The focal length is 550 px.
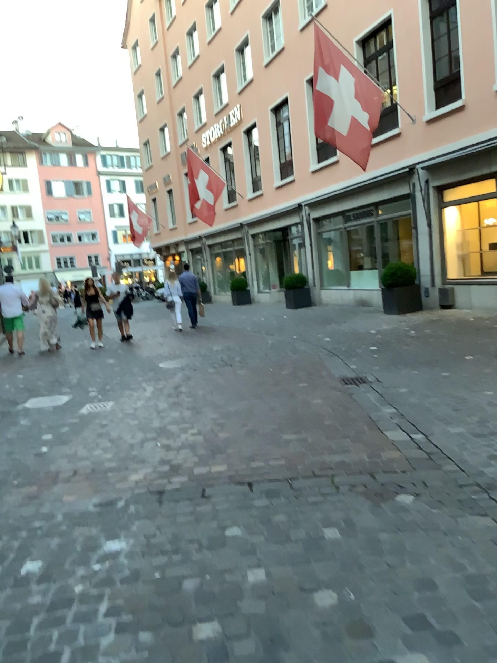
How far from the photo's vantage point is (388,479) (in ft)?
10.6

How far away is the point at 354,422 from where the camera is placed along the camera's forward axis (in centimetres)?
441

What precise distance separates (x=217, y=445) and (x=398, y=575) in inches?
82.7

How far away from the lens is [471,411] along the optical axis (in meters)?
4.36

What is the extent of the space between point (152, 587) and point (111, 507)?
3.22 feet

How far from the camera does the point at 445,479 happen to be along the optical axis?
318cm

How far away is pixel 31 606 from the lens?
2238 millimetres

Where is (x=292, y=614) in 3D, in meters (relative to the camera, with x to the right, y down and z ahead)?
(0.16, 1.06, 2.01)

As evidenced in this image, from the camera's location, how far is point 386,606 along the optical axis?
202 centimetres

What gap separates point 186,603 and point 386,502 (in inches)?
49.2

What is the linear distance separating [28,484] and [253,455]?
1538 mm

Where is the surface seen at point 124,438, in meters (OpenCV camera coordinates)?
(-1.03, 0.95, 4.62)

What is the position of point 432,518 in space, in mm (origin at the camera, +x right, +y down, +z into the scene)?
(909, 952, 2709)

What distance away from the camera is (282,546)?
252 cm

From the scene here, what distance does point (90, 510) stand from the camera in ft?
10.4

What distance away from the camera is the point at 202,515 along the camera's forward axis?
294cm
